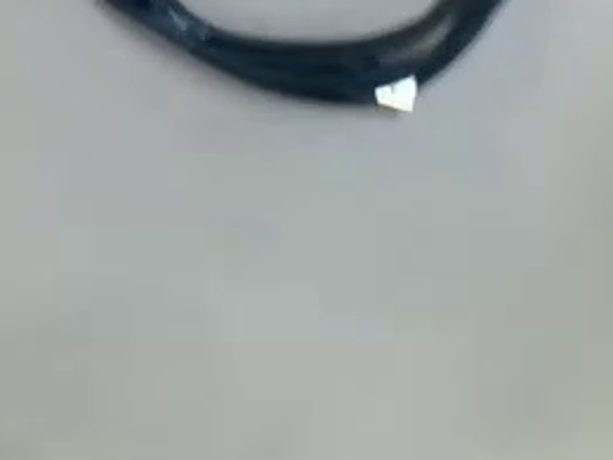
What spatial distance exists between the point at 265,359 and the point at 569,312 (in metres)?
0.114

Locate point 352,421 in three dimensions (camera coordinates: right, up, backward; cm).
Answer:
(1.7, -6.8, -30.0)

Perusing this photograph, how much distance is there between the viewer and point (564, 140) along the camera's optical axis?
30.2 centimetres

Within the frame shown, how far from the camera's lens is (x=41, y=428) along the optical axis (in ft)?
0.939

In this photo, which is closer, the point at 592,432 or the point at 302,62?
the point at 302,62

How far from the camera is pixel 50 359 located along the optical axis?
0.285m

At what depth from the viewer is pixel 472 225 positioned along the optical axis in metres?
0.300

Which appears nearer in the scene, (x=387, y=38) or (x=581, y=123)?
(x=387, y=38)

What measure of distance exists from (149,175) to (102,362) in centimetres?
6.6

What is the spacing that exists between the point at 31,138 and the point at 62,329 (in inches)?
2.62

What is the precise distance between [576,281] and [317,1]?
137 millimetres

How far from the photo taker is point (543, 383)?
0.309 meters

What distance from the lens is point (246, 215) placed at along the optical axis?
0.951 ft

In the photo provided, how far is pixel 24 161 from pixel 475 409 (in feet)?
0.600

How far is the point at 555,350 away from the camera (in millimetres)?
308

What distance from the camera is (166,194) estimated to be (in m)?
0.286

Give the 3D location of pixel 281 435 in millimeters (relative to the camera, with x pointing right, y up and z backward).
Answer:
(-8, -73, -297)

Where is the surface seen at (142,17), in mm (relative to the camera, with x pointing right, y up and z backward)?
(-52, 69, -269)

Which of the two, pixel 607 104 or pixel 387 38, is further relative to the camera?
pixel 607 104

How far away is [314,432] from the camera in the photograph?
0.299 meters

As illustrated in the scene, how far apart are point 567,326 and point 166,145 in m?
0.159
